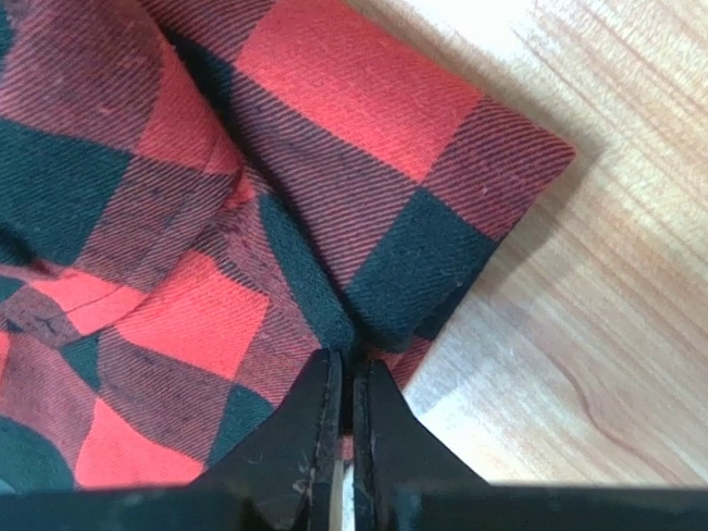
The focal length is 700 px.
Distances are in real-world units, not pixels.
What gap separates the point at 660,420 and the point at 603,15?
0.080 metres

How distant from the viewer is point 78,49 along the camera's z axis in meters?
0.126

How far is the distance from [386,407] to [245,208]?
2.20 inches

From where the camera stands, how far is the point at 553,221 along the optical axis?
0.135 meters

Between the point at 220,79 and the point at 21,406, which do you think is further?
the point at 21,406

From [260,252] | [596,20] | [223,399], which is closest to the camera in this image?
[596,20]

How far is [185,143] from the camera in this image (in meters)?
0.136

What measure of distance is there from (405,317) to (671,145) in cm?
5.7

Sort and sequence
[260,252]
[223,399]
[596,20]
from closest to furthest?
[596,20] < [260,252] < [223,399]

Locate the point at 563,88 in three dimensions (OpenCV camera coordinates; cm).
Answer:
(3.7, -3.1, 12.3)

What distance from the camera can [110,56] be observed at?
127 millimetres

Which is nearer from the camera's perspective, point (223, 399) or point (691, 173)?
point (691, 173)

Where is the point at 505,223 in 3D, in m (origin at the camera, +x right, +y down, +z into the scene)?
(0.027, -0.007, 0.124)

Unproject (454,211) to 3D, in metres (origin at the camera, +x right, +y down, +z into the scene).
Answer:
(0.018, -0.009, 0.124)

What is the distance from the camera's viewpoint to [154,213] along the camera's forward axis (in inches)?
5.70

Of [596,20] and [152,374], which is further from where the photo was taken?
[152,374]

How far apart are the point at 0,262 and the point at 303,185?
7.6 centimetres

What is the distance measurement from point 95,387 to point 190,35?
0.111 metres

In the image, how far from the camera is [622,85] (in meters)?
0.118

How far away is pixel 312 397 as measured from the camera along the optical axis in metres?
0.116

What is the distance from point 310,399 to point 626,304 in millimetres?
65

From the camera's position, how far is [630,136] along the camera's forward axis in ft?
0.397

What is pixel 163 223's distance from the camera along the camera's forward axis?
0.147 metres
